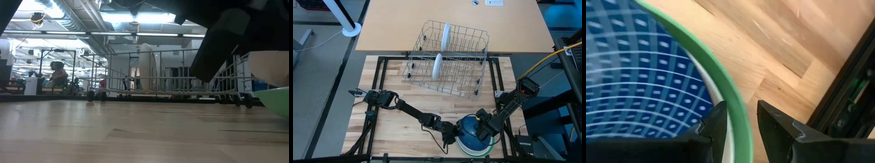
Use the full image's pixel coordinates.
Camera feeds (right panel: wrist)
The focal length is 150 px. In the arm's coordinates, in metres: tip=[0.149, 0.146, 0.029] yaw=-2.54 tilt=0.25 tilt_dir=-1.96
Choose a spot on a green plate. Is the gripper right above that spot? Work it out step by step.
Green plate: at (721, 86)
Where the gripper would land: (735, 95)
Error right in the image ≈ -0.012 m
Error up in the image ≈ 0.008 m
Image right, in the arm's axes = (cos(yaw), sin(yaw)) = (cos(-2.54), sin(-2.54)) = (-0.824, -0.566)
Image up, in the arm's axes = (-sin(yaw), cos(yaw)) = (0.566, -0.824)
Move = error right · image right + error up · image up = -0.012 · (-0.824, -0.566) + 0.008 · (0.566, -0.824) = (0.014, 0.000) m
New position = tip + move = (0.149, 0.146) + (0.014, 0.000) = (0.163, 0.146) m
Length of the move = √(0.014² + 0.000²) = 0.014 m
Lined up (within 0.02 m)? 0.014 < 0.02, so yes
